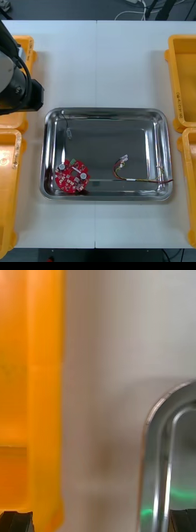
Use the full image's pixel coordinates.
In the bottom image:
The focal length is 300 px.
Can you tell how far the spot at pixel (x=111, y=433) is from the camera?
Estimated at 22.6 cm.
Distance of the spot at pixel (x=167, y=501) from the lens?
24.0 cm from the camera.
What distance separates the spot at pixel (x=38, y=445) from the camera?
It's roughly 15.3 cm from the lens.
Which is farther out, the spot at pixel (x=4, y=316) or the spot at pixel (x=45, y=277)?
Probably the spot at pixel (x=4, y=316).
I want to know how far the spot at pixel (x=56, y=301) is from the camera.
Its depth is about 13.4 cm.
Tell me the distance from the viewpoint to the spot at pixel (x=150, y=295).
It's about 19.8 cm away.
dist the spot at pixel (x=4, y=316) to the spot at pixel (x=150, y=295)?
Around 10.0 cm.
